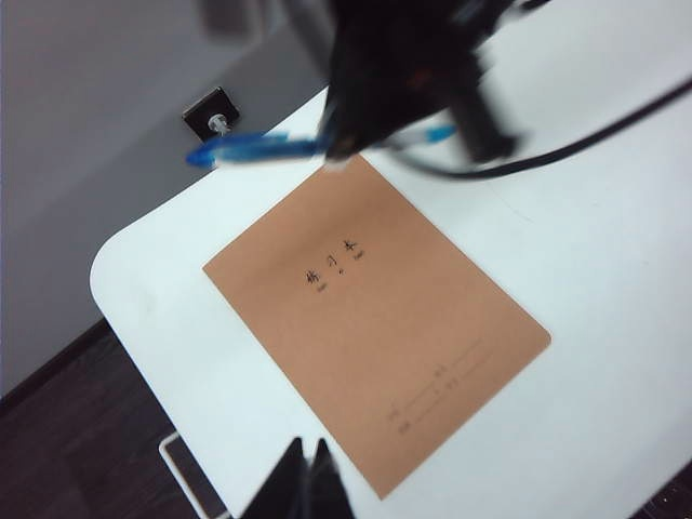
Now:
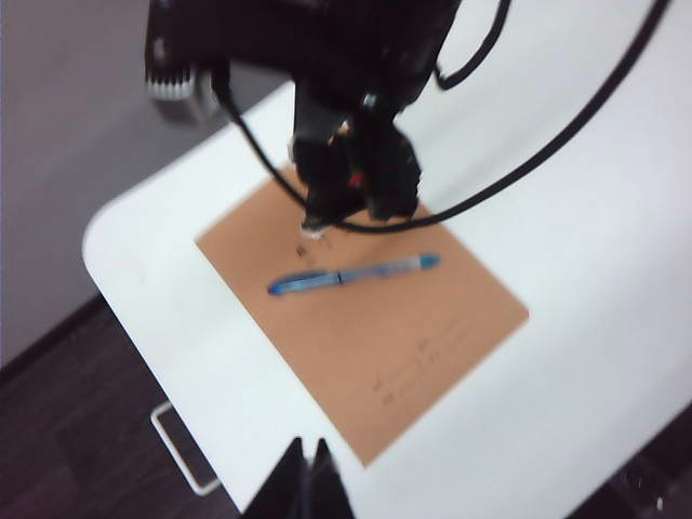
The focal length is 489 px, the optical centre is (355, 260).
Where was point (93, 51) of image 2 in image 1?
[97, 74]
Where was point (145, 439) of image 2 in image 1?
[154, 461]
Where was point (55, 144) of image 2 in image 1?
[61, 167]
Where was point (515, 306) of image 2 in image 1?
[535, 331]
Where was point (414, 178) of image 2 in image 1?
moved
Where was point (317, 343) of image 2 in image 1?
[329, 370]
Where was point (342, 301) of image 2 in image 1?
[353, 326]
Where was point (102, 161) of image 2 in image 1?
[108, 183]
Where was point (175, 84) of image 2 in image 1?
moved
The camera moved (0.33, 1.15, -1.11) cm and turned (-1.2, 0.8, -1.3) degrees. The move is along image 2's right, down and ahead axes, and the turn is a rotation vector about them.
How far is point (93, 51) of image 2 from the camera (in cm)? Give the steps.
Match in image 1: (97, 74)
Lens distortion: small
With the camera's turn undone = (97, 74) rotated by (1.2, -0.8, 1.3) degrees = (90, 55)
Parallax in y = 55 − 51 = 4 px, too small to triangulate
Depth by eye ≈ 71.3 cm
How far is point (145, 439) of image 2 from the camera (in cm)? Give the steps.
Match in image 1: (154, 461)
Lens distortion: small
With the camera's turn undone = (154, 461) rotated by (1.2, -0.8, 1.3) degrees = (143, 446)
Parallax in y = 446 − 439 = 7 px, too small to triangulate
Depth by eye ≈ 112.1 cm
